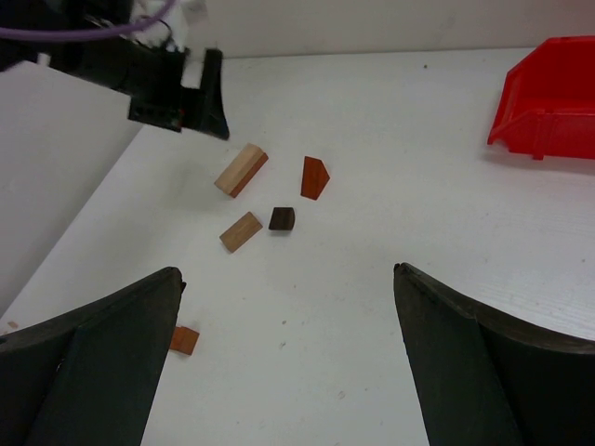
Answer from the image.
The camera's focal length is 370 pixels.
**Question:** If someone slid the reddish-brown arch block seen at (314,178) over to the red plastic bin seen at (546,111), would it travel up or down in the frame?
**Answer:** up

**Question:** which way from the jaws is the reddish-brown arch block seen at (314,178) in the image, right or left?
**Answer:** right

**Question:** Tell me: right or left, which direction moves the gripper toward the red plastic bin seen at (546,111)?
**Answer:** right

